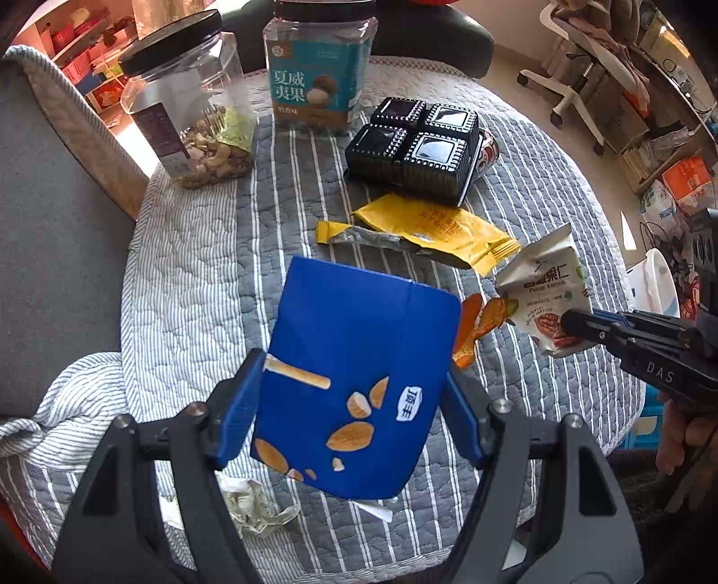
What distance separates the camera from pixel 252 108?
28.4cm

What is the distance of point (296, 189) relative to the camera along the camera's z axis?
24.8cm

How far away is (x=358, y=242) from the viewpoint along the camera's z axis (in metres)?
0.22

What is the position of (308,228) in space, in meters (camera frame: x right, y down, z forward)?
(-0.033, -0.047, 0.238)

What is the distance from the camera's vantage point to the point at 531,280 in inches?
6.67

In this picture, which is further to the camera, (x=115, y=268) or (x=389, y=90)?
(x=389, y=90)

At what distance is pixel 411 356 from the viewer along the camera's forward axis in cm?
9.2

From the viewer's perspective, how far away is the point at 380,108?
0.24 m

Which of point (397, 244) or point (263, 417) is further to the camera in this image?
point (397, 244)

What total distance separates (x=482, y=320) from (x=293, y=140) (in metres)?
0.26

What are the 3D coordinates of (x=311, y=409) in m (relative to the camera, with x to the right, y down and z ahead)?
(-0.013, 0.047, 0.095)

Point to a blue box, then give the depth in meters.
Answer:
[355,382], 0.093 meters

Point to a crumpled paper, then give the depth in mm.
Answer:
(251,503), 133 mm

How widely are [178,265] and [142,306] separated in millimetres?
50

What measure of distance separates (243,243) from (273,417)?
169 millimetres

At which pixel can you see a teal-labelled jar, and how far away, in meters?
(319,68), 0.192 meters

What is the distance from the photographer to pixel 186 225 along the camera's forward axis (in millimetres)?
230

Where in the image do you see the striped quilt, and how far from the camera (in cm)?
[189, 288], 21.2 cm

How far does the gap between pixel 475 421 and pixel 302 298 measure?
0.07 meters

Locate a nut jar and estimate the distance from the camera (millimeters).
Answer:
(189, 108), 165 millimeters

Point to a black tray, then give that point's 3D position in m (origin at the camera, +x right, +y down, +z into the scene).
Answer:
[413,144], at (0.056, -0.116, 0.207)

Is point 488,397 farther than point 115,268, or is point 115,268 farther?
point 115,268

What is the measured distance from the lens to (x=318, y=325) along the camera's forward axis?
0.10 metres
